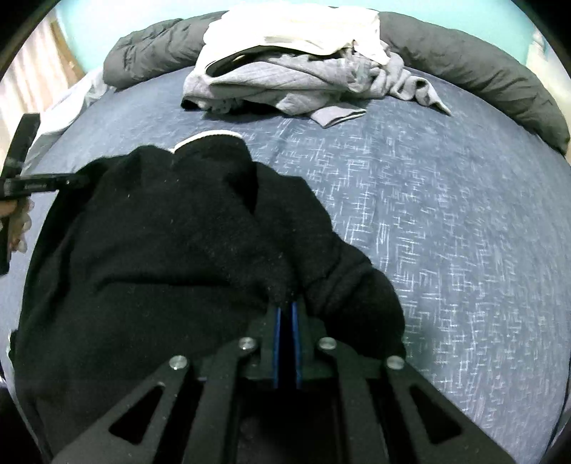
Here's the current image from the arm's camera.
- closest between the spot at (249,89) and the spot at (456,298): spot at (456,298)
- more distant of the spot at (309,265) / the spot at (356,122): spot at (356,122)
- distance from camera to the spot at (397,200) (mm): 190
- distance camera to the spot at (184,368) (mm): 62
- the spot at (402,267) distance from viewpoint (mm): 159
